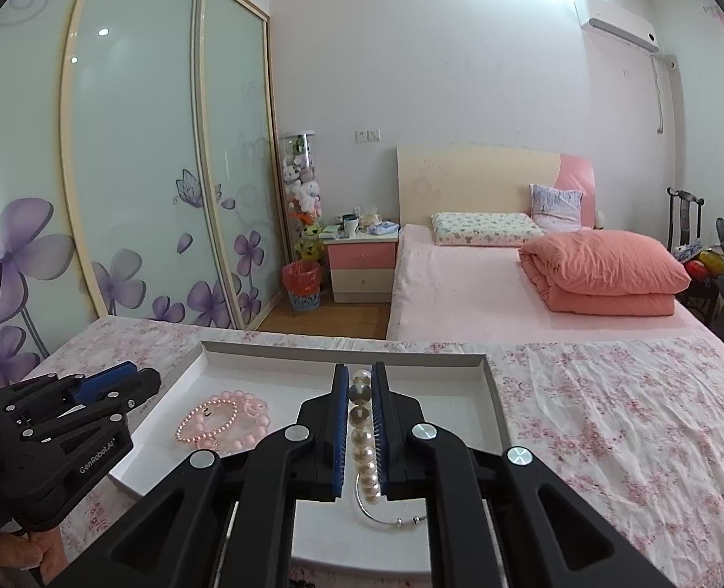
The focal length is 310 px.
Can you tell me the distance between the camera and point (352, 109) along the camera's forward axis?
1875mm

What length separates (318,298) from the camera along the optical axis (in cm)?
208.7

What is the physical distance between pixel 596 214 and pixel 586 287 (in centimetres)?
145.6

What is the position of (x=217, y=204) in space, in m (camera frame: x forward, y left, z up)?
(1.464, 0.764, 0.477)

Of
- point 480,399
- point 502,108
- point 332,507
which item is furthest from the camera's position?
point 502,108

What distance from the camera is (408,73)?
5.593ft

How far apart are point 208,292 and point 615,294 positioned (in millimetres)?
1809

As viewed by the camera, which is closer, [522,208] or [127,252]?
[127,252]

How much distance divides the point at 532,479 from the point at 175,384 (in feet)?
1.119

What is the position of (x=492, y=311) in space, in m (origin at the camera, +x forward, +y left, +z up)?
(1.019, -0.460, -0.062)

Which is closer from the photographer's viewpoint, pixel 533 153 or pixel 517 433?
pixel 517 433

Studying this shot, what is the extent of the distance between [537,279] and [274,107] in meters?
2.074

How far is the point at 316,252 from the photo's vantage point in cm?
211.6

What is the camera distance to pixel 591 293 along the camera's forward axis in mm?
863

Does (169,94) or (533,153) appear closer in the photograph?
(169,94)

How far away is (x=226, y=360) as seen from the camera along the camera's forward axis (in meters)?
0.336

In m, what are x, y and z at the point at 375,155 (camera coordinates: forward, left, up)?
(1.995, -0.096, 0.963)

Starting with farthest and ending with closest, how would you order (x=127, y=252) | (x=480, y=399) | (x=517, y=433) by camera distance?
(x=127, y=252) → (x=480, y=399) → (x=517, y=433)

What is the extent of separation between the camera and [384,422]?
8.7 cm

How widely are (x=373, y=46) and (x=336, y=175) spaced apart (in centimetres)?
102.9

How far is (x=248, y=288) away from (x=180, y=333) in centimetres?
144.9

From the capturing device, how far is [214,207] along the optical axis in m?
1.422

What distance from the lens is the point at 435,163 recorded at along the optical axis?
6.217 feet
